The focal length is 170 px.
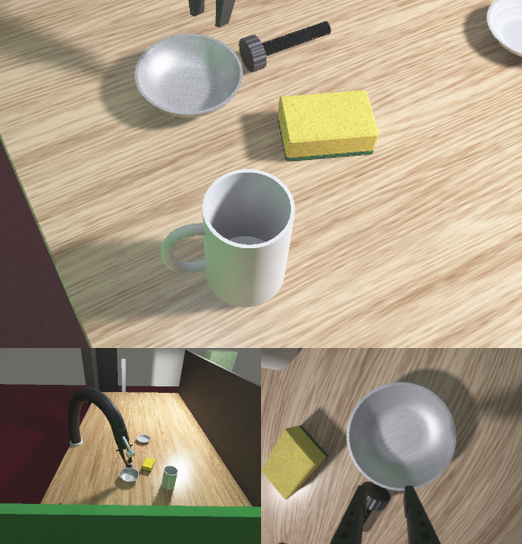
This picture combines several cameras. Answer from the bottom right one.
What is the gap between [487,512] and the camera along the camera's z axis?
203 millimetres

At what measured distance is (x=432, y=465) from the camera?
178mm

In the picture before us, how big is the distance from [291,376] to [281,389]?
0.087 feet

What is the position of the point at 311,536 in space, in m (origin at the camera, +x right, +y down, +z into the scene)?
(-0.146, 0.169, 0.249)

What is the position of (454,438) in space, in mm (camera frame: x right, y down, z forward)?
(63, -7, 157)

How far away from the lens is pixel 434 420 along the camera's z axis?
0.173 m

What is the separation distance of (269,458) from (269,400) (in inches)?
3.67

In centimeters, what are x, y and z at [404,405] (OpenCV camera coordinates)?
(1.4, -4.4, 17.8)

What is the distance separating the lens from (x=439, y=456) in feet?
0.573

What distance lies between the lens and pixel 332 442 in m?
0.202

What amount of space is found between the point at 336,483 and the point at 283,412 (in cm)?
13.1

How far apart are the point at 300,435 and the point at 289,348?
11.8cm

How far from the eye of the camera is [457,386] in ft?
0.564

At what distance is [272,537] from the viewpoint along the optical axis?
275 mm

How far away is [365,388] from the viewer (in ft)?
0.600

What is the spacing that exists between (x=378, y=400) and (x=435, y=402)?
59mm

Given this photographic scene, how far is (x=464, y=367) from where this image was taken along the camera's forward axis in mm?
165
